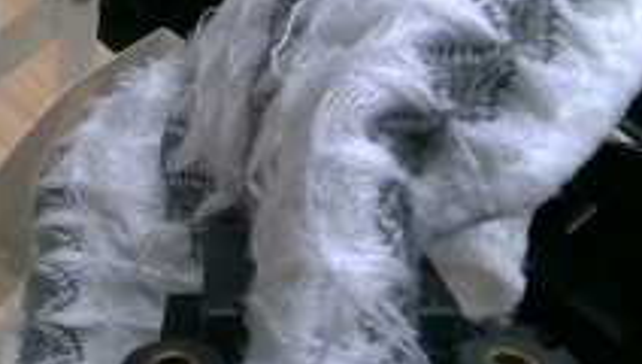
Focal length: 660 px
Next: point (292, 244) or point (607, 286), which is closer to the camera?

The nearer one is point (292, 244).

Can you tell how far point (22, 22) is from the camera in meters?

Roughly 0.232 m.

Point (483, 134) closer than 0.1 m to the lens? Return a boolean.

True

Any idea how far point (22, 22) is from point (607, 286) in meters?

Straight line: 1.920 m.

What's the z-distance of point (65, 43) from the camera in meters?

Close to 0.230 m.

